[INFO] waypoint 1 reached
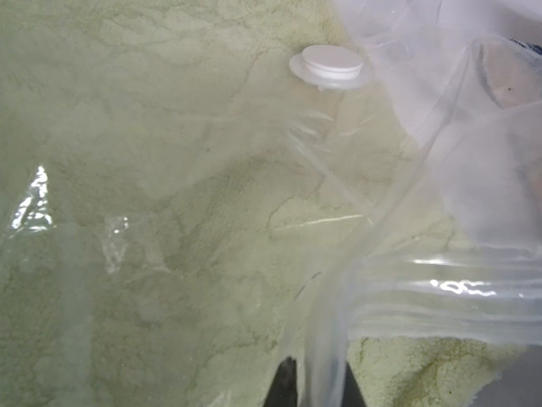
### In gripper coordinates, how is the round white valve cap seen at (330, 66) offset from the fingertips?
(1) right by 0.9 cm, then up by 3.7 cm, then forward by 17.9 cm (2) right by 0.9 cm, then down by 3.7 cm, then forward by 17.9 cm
1

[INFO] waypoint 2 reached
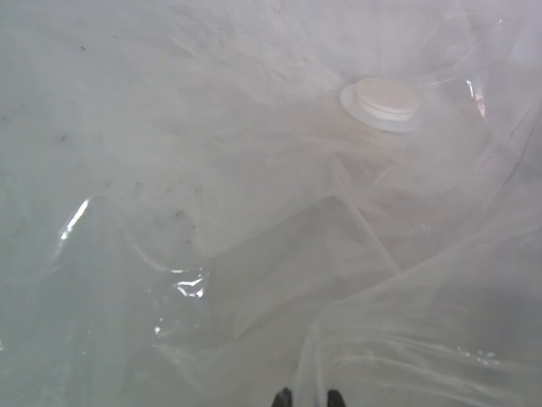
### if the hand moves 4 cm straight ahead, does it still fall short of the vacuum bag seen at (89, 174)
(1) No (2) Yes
2

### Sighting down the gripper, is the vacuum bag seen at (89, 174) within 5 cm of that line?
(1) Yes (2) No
2

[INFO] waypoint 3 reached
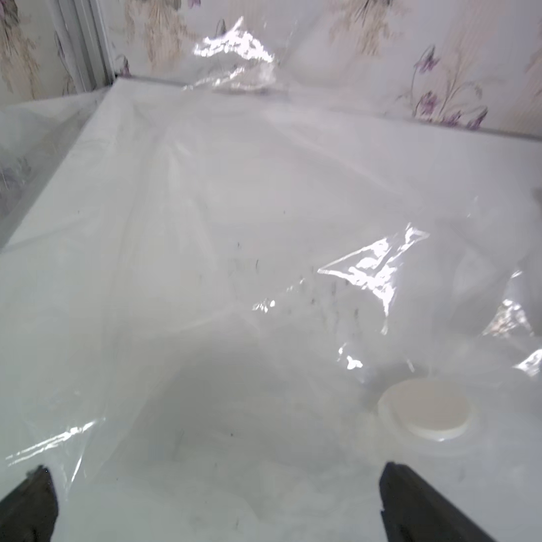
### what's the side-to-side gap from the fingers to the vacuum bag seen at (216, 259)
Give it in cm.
left by 0.6 cm

